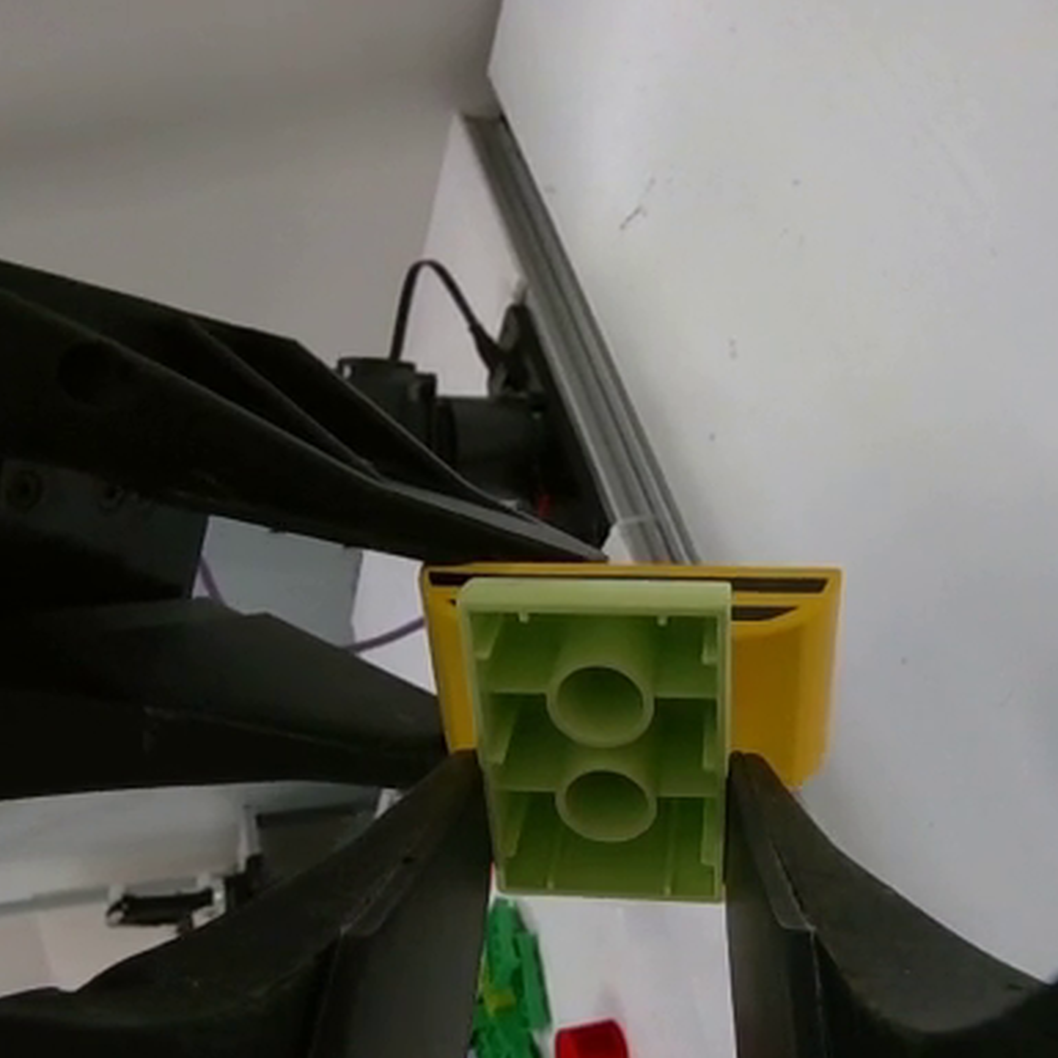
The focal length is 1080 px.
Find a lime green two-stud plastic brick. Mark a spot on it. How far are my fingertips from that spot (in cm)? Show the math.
Where the fingertips would meet: at (608, 774), depth ~ 14.9 cm
Lime green two-stud plastic brick: at (600, 677), depth ~ 13.4 cm
Ahead = object depth - fingertip depth = 13.4 - 14.9 = -1.5 cm
Right of the fingertips ~ 0.0 cm
Down from the fingertips ~ -1.4 cm
Total distance = sqrt(ahead**2 + right**2 + down**2) = sqrt((-1.5)**2 + 0.0**2 + (-1.4)**2) = 2.1 cm
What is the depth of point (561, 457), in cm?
61.9
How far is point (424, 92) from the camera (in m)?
0.748
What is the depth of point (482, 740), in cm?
13.3
